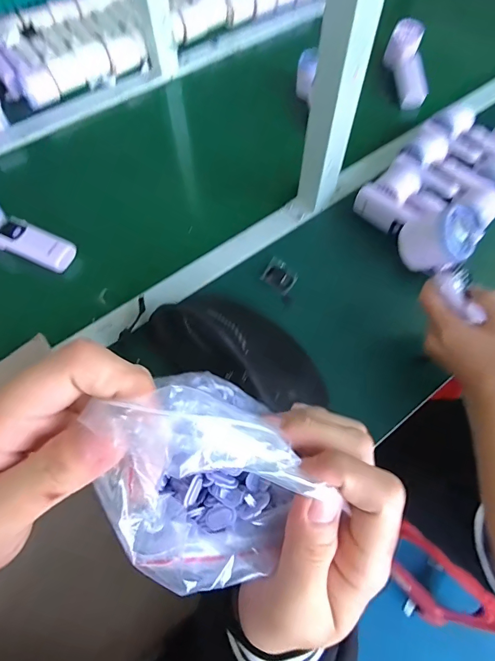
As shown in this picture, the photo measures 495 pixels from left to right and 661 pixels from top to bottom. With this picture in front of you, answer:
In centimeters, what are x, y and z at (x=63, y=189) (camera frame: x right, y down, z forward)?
(-40.2, -30.8, 82.0)

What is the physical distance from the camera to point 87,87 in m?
0.711

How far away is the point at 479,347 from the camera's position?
383 mm

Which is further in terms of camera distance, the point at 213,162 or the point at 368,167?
the point at 213,162

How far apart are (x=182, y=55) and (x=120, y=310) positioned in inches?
23.48

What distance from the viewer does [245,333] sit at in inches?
22.01

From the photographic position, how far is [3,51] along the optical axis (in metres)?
0.705

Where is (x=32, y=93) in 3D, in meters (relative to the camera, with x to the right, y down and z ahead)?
(-0.379, -0.417, 0.664)

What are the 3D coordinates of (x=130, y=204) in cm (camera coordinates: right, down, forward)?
(-30.0, -32.1, 96.2)

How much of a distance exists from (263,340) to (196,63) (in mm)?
610

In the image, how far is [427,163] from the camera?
576mm

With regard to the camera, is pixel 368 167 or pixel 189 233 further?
pixel 189 233

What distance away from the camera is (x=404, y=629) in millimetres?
947

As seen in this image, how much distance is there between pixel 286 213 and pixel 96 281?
64.7cm

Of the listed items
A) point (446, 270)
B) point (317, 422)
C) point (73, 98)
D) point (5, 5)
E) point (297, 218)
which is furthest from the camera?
point (5, 5)

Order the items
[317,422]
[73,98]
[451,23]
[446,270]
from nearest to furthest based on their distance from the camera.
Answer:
[317,422] < [446,270] < [73,98] < [451,23]

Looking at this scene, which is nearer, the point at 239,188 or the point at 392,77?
the point at 392,77

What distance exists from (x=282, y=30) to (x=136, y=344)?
785mm

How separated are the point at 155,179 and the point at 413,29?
622 millimetres

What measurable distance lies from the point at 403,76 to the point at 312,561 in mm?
817

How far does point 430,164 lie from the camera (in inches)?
22.64

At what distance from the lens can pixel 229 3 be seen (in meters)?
0.781

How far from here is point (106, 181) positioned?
34.59 inches
